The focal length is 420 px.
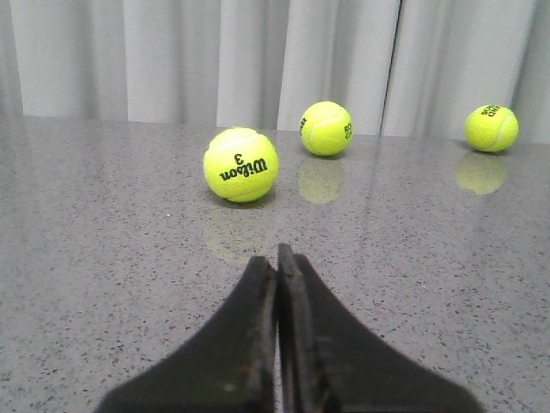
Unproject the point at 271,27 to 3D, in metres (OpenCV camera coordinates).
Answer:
(-0.006, -0.232, 0.618)

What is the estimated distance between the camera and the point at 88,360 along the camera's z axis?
0.214 metres

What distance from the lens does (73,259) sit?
0.978 feet

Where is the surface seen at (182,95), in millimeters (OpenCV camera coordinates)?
(-145, -144, 660)

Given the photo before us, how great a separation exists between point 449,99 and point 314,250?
459 mm

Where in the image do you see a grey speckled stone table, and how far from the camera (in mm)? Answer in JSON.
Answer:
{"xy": [104, 259], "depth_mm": 300}

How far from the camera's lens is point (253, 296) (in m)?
0.096

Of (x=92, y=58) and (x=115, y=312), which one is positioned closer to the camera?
(x=115, y=312)

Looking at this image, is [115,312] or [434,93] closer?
[115,312]

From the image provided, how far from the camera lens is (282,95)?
636 mm

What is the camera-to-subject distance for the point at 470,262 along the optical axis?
1.036 ft

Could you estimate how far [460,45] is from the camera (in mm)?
634

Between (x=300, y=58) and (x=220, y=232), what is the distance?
0.364 meters

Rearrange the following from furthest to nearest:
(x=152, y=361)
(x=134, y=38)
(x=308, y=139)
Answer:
(x=134, y=38)
(x=308, y=139)
(x=152, y=361)

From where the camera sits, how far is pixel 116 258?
301mm

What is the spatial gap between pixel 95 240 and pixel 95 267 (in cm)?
3.9

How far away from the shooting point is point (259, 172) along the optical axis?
1.211 ft

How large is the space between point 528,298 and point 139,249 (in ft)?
0.884
